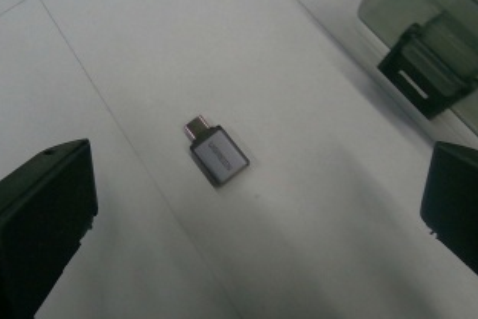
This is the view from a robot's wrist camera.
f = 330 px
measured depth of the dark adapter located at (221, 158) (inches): 5
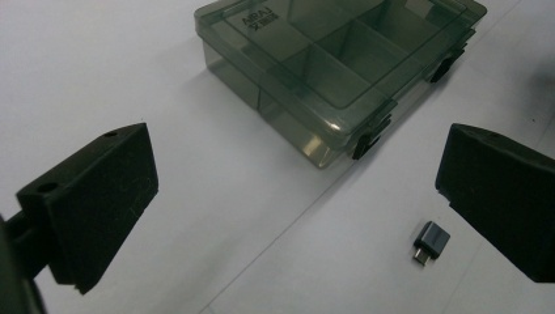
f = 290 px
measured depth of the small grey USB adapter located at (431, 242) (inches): 7
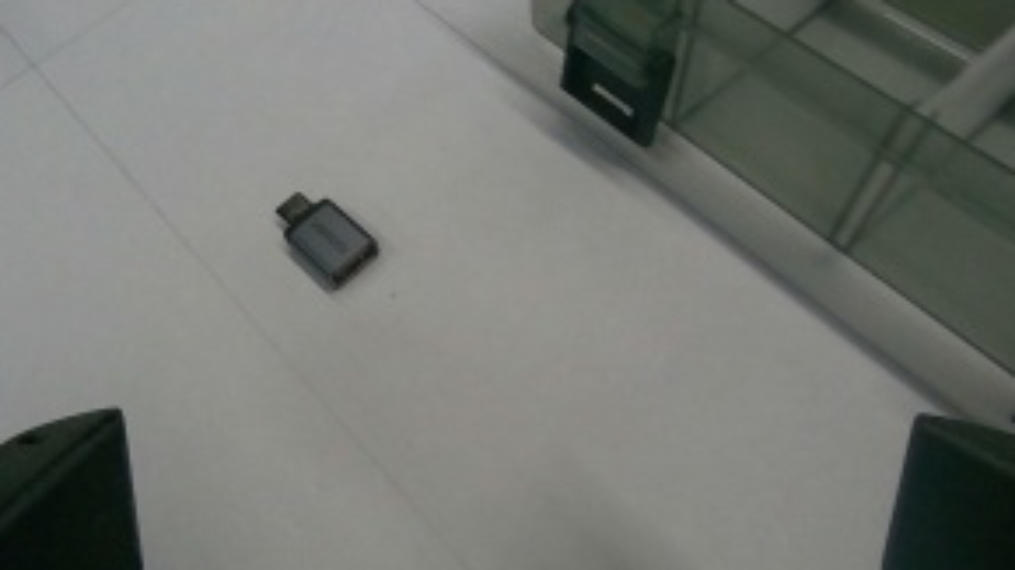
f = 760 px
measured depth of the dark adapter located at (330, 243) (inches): 7
